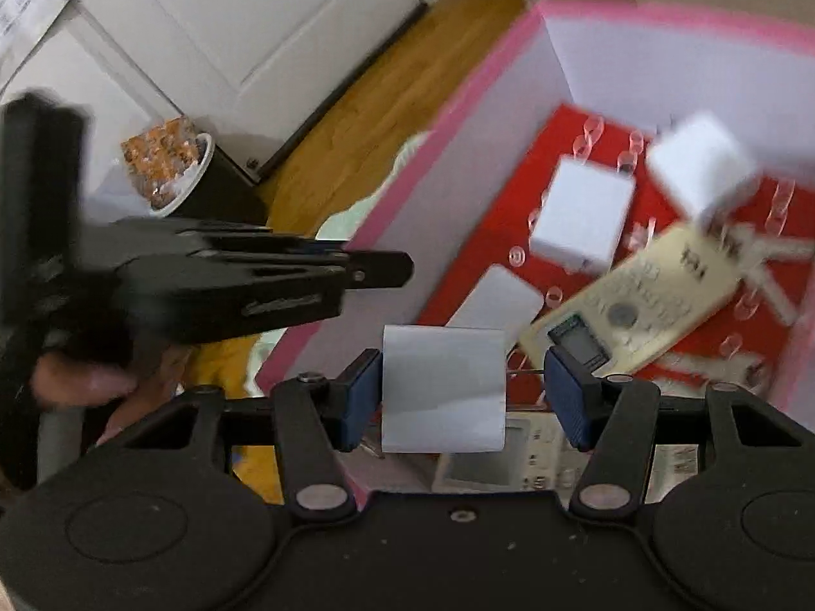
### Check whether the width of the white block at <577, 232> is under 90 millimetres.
Yes

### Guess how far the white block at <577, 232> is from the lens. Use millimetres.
258 millimetres

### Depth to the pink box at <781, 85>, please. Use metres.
0.207 metres

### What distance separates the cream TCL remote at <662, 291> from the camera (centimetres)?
23.8 centimetres

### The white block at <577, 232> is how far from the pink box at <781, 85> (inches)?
5.8 inches

